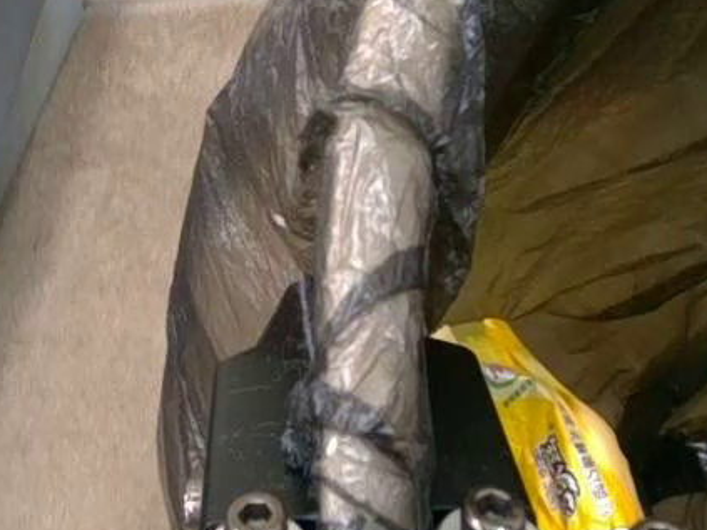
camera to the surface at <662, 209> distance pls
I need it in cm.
I'd estimate 25 centimetres.
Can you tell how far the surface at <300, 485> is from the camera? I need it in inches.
Estimated at 4 inches.
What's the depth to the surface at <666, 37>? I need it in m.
About 0.21 metres.
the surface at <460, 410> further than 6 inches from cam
No
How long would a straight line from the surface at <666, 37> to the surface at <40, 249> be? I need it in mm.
The distance is about 651 millimetres.
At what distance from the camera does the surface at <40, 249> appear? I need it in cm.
75 centimetres, roughly.
